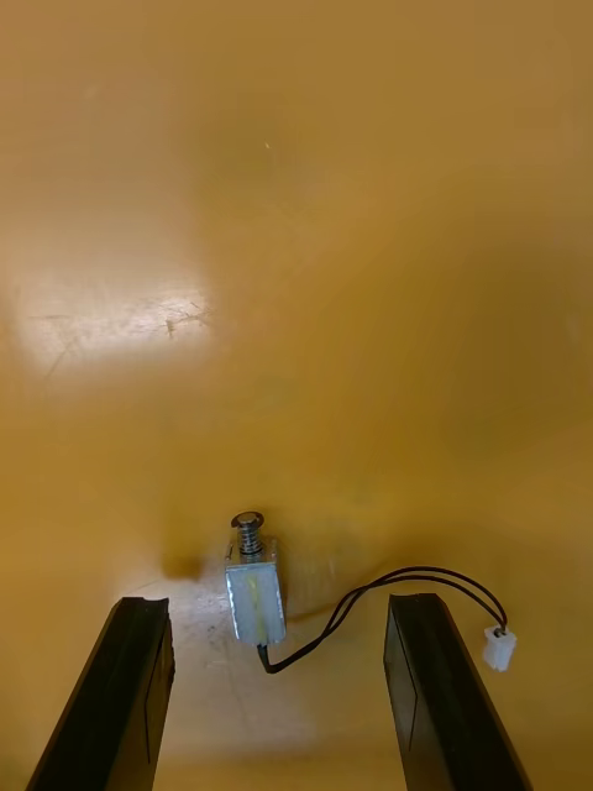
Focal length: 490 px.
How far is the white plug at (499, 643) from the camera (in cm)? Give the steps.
Actual size ≈ 1.0 cm
Edge pixels: (498, 671), (501, 628)
Size in pixels = √((501 − 498)² + (671 − 628)²) = 43 px
Distance = focal length × actual size / size in pixels = 490 × 1.0 / 43 = 11.4 cm
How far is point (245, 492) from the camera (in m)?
0.11
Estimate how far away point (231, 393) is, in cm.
10.5
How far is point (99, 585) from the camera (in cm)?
11.7
